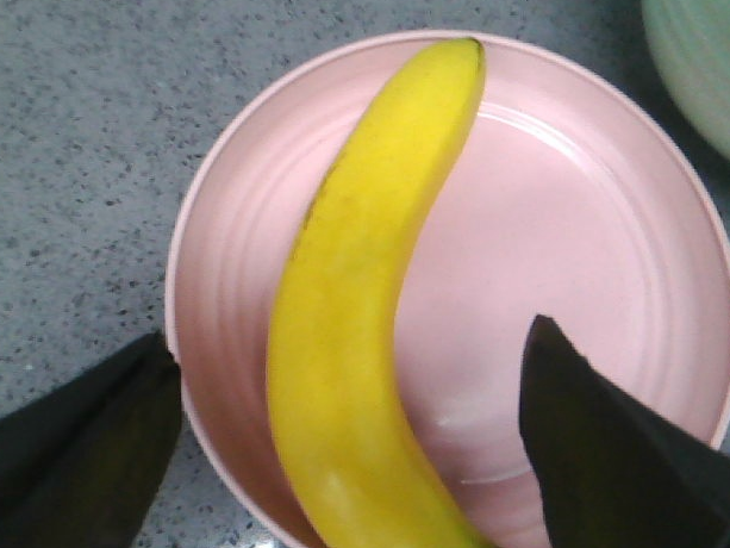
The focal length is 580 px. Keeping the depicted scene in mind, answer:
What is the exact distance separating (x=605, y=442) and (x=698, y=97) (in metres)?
0.160

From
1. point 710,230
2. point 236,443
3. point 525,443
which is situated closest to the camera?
point 525,443

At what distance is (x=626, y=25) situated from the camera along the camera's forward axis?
0.856ft

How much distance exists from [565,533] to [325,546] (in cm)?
9.9

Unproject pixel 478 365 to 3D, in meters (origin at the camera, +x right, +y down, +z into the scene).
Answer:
(0.041, 0.033, 0.213)

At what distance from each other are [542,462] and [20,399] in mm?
179

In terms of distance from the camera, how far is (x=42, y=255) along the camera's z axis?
0.715ft

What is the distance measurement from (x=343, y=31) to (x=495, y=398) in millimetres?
166

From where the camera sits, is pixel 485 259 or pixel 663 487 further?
pixel 485 259

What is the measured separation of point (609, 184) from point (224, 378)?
6.34 inches

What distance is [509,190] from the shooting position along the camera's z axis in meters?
0.229

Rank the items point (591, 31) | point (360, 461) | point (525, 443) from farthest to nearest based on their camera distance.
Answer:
point (591, 31) → point (360, 461) → point (525, 443)

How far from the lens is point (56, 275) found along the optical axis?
0.216m

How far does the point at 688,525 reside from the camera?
0.226 ft

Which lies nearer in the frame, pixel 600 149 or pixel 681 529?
pixel 681 529

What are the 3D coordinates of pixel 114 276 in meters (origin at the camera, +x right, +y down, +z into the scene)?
(-0.092, 0.001, 0.217)

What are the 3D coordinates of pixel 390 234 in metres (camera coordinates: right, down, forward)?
(0.008, -0.013, 0.183)

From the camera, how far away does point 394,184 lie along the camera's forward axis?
0.187 meters

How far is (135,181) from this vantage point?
0.746 feet

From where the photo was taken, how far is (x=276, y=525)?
17.5 centimetres

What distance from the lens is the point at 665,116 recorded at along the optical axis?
0.817 ft

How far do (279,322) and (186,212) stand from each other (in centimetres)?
5.2
